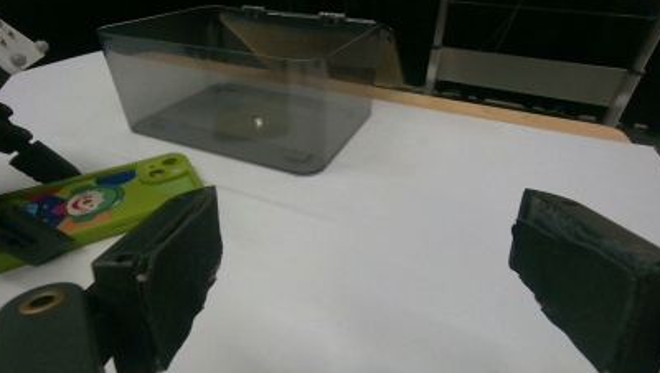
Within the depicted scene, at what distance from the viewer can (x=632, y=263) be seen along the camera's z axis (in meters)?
0.06

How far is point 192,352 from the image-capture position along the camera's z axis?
0.577ft

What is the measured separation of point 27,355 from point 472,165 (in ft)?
1.07

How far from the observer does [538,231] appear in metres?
0.08

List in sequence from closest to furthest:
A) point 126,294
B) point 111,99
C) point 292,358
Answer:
point 126,294, point 292,358, point 111,99

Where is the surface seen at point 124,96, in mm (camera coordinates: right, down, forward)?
(-199, -87, 345)

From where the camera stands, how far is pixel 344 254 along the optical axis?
232mm

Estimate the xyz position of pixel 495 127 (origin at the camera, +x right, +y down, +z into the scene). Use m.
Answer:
(0.180, -0.064, 0.389)

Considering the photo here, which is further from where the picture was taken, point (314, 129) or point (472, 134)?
point (472, 134)

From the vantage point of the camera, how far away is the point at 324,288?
21.0cm

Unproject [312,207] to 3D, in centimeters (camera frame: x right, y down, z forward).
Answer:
(-1.3, 1.6, 27.2)

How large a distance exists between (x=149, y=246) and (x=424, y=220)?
0.723ft

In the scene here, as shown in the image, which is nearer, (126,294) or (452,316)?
(126,294)

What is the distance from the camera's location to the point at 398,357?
6.90 inches

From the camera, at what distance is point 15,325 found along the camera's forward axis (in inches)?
2.09

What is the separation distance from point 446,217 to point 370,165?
0.09 m

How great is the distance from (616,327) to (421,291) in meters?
0.15

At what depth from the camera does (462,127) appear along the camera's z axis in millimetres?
388

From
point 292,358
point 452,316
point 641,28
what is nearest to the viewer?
point 292,358

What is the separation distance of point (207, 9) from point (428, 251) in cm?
39.2

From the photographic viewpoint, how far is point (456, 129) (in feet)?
1.26

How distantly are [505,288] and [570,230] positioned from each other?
0.15 meters

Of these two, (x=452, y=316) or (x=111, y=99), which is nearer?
(x=452, y=316)
